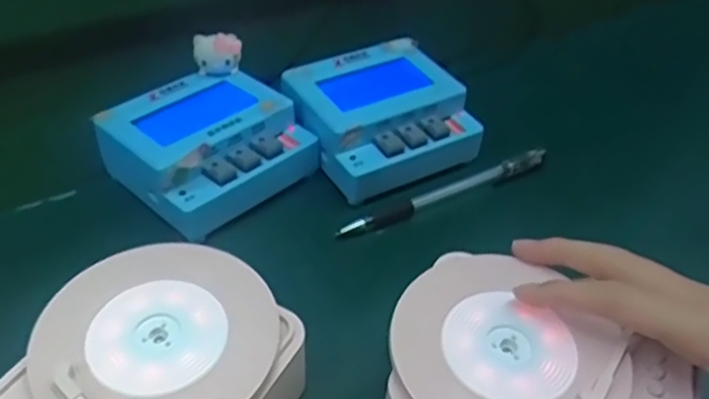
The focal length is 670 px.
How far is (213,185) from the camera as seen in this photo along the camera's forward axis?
1.251 feet

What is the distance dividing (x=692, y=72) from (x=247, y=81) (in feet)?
2.041

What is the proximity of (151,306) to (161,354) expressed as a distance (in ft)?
0.078

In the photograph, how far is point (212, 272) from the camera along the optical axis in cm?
30.8

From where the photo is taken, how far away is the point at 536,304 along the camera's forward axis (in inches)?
11.63

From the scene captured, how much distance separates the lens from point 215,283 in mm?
305

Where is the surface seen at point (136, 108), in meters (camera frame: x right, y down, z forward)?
(-0.135, -0.056, 0.412)

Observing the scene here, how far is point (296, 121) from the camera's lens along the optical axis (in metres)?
0.428

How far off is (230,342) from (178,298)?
3.3 centimetres

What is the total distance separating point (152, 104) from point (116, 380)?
7.97 inches

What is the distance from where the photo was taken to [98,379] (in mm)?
267

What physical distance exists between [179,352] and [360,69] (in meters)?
0.245

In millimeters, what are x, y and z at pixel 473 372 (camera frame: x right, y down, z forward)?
(50, 72, 279)

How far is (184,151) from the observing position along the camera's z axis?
1.225ft

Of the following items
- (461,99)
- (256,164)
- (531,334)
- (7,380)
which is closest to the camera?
(7,380)

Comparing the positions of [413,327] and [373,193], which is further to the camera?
[373,193]

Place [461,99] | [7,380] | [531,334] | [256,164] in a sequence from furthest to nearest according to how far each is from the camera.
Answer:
[461,99]
[256,164]
[531,334]
[7,380]

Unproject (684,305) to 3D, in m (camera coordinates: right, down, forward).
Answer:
(0.136, 0.044, 0.274)

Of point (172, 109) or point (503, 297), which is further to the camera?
point (172, 109)

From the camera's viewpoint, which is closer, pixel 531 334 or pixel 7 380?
pixel 7 380

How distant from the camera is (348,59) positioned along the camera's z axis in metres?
0.457

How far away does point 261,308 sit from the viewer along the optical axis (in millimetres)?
298

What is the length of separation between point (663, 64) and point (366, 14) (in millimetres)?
419
